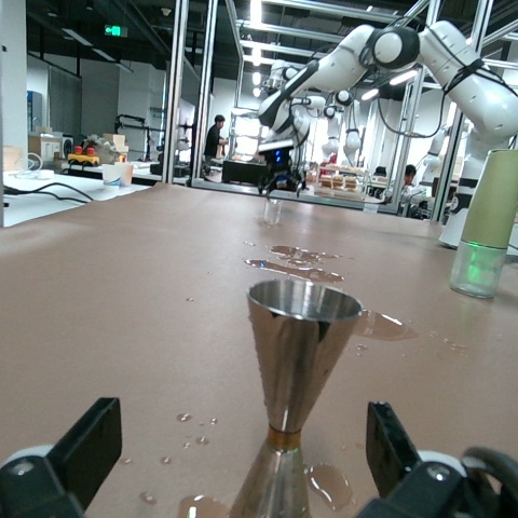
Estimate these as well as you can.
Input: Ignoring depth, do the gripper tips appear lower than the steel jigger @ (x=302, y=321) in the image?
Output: Yes.
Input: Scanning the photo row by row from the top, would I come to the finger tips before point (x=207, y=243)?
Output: No.
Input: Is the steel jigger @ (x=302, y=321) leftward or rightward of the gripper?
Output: The steel jigger @ (x=302, y=321)? right.
